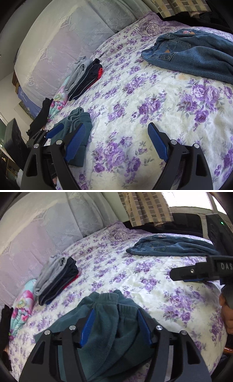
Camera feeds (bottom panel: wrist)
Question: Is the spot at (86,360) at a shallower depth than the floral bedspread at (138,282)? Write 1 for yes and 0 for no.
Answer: 1

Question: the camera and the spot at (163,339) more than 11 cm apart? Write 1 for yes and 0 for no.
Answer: 0

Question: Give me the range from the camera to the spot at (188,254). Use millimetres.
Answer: 203 mm

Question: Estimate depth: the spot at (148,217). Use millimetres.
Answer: 515 mm

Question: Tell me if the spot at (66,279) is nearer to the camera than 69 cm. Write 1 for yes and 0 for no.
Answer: 1

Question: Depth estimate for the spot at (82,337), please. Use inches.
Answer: 2.6 in

